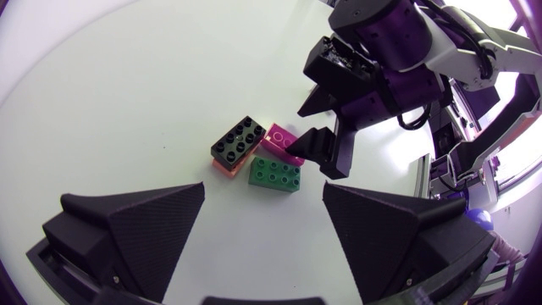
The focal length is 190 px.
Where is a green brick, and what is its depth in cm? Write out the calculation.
Location: (275, 174)
Edges: (250, 169), (300, 180)
Apparent size = √((300 − 250)² + (180 − 169)²) = 51 px
Real size ≈ 6.5 cm
Depth = focal length × real size ÷ apparent size = 190 × 6.5 ÷ 51 = 24.2 cm
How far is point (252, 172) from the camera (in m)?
0.230
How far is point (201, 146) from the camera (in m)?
0.243
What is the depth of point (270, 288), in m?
0.184
